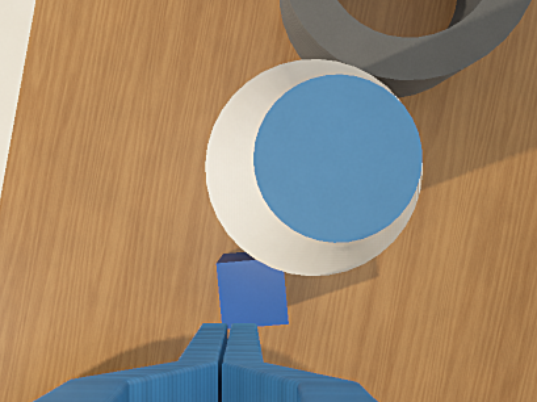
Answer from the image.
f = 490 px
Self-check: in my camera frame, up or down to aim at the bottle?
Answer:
up
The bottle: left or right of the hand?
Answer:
right
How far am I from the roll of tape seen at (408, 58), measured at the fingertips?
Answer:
approx. 14.9cm
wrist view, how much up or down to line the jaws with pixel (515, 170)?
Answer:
up: 5.6cm
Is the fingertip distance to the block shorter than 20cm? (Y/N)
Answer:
Y
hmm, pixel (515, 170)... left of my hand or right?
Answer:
right
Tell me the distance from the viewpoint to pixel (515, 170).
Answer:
approx. 25.9cm
